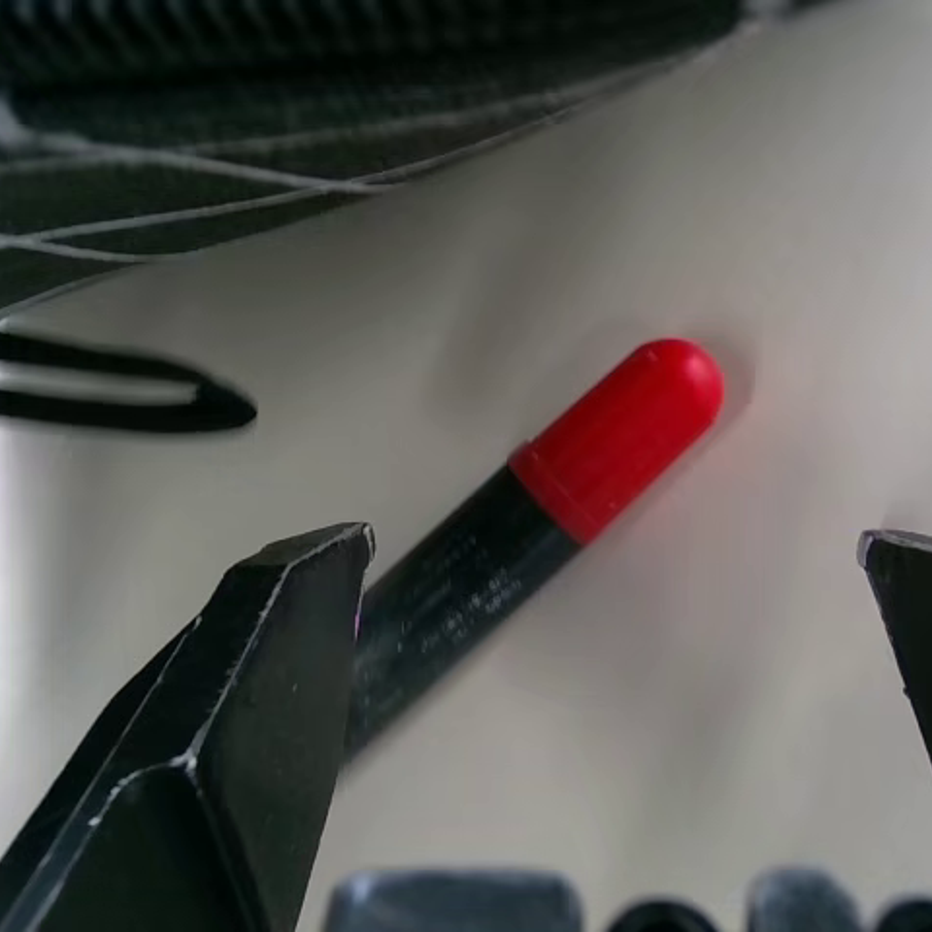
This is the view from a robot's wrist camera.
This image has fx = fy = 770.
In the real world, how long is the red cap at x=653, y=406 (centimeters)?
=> around 3.4 centimetres
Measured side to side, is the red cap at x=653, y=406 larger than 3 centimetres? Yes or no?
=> no
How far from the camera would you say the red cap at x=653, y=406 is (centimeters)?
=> around 11.5 centimetres
